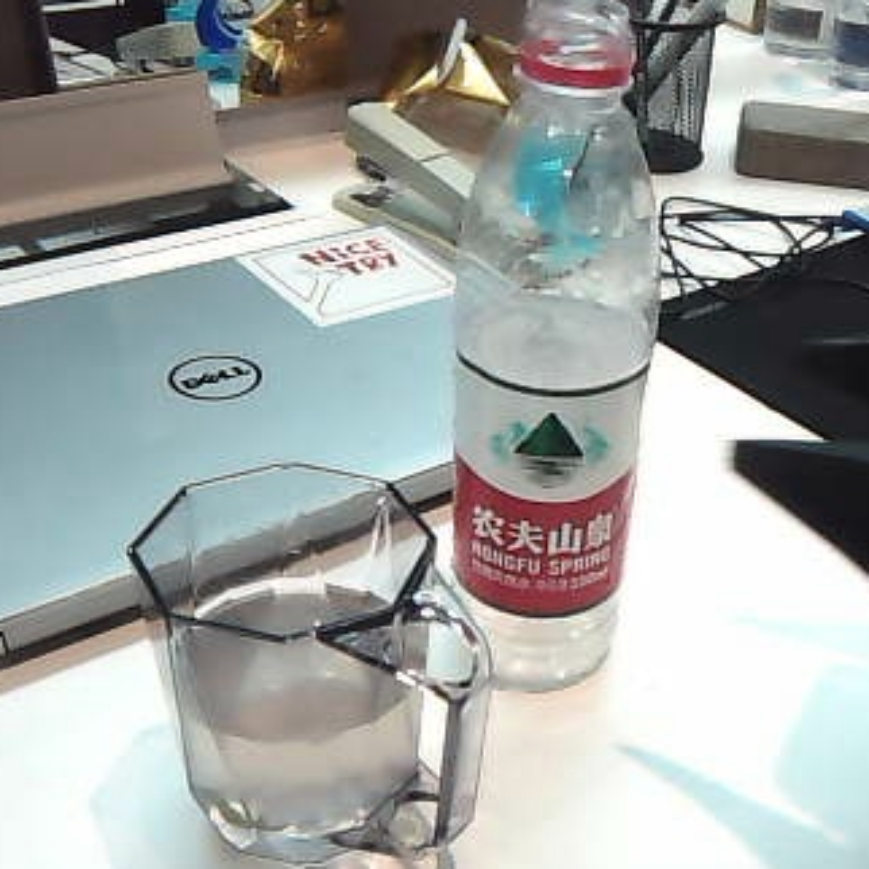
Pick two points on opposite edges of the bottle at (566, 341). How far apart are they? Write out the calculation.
Physical span ≈ 6.0 cm
Edge pixels: (456, 339), (653, 343)
Span in pixels = √((653 - 456)² + (343 - 339)²) = 197 px
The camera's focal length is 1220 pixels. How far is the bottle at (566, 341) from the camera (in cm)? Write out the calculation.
Distance = focal length · physical span / span in pixels = 1220 · 6.0 / 197 = 37.2 cm
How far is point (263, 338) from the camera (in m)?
0.586
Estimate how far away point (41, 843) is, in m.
0.376
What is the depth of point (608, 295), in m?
0.355
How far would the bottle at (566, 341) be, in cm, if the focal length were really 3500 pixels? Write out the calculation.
Distance = focal length · physical span / span in pixels = 3500 · 6.0 / 197 = 106.6 cm
